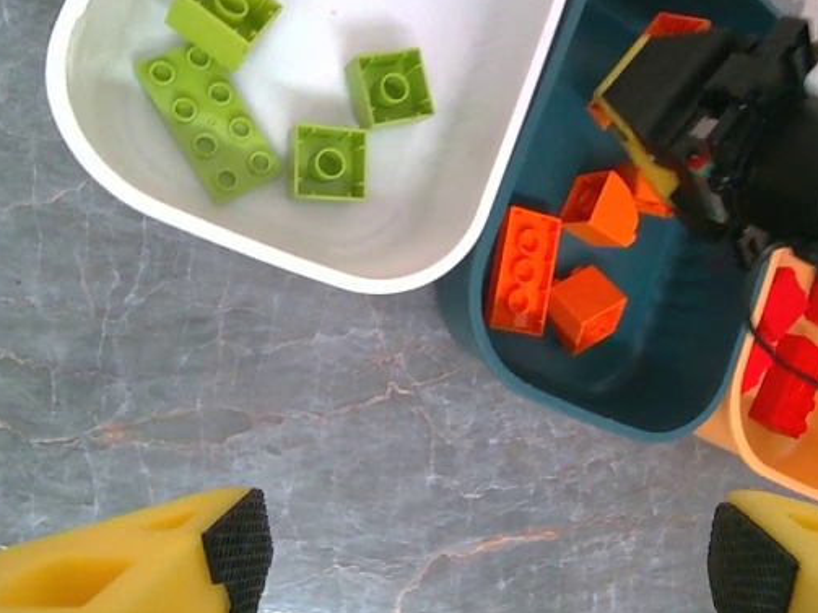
Operator: To get the small lime green brick at <389, 90> sliding toward the lime green lego at <191, 90>, which side of it do I hit, right or left, camera view?
Robot: Right.
Operator: After a left-right flip of the picture, where would the lime green lego at <191, 90> sit relative to the small lime green brick at <389, 90>: left or right?
Robot: Right.
